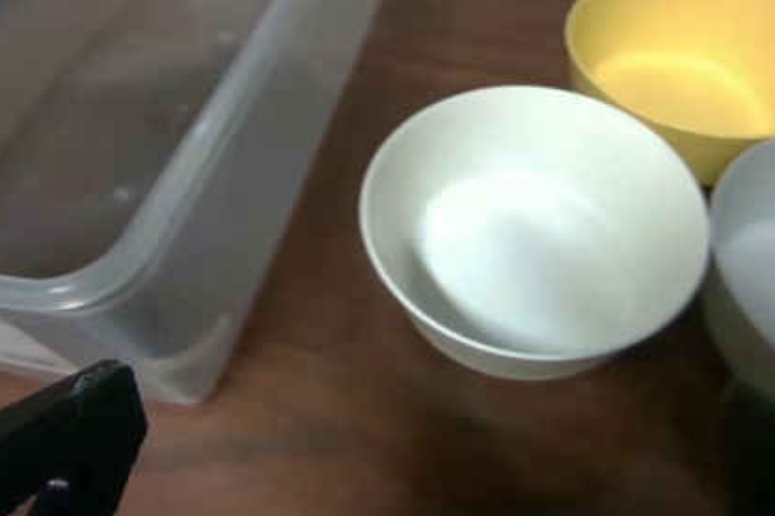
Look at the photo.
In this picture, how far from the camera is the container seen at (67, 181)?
about 0.286 metres

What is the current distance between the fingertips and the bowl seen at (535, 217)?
about 0.174 metres

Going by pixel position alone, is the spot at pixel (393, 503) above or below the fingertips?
below

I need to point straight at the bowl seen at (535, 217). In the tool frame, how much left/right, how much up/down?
right by 0.048 metres, down by 0.044 metres

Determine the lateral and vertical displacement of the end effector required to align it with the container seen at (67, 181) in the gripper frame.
left by 0.169 metres, down by 0.040 metres

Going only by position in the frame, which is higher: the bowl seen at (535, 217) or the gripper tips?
the bowl seen at (535, 217)

